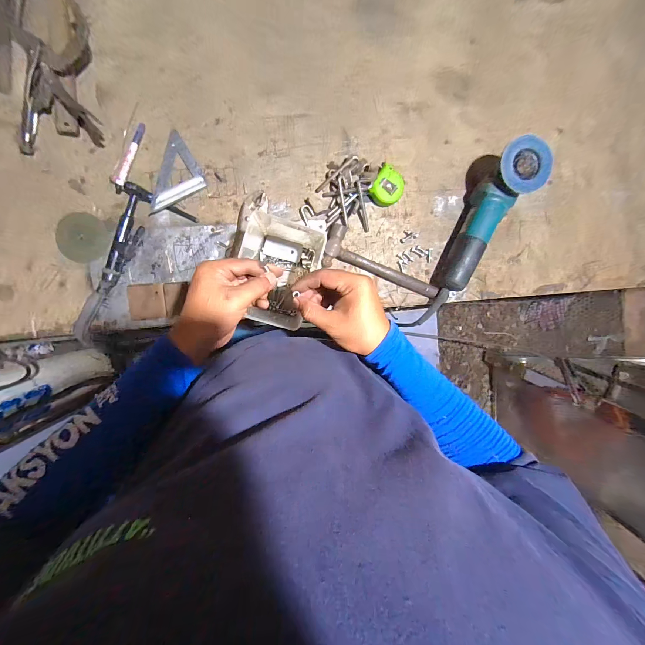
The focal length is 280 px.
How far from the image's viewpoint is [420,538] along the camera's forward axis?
0.154 meters

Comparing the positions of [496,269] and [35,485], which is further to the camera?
[496,269]

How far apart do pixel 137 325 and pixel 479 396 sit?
1.617m

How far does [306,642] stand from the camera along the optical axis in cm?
11.2

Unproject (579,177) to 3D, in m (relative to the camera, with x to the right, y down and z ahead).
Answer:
(0.533, -0.301, 0.574)

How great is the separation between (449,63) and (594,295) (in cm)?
145.4

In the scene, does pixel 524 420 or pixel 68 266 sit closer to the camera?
pixel 68 266

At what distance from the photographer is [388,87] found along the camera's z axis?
0.538 m

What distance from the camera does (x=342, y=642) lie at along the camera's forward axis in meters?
0.113

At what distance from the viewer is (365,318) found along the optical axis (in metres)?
0.322

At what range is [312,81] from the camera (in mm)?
543

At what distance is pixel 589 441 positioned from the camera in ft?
4.692

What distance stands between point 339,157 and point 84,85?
482 millimetres

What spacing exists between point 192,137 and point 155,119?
75 mm

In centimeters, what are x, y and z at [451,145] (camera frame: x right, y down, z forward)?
(26.4, -36.2, 56.5)

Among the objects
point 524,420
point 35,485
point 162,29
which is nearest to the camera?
point 35,485

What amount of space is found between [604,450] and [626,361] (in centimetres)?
49.8

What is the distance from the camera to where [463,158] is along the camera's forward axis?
22.33 inches

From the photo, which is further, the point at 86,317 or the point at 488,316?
the point at 488,316

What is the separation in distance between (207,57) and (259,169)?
21.9 centimetres

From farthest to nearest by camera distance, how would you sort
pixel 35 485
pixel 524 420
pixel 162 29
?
pixel 524 420 > pixel 162 29 > pixel 35 485

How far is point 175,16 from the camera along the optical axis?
1.689 feet

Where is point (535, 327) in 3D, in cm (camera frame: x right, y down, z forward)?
(114.0, 2.9, 147.7)
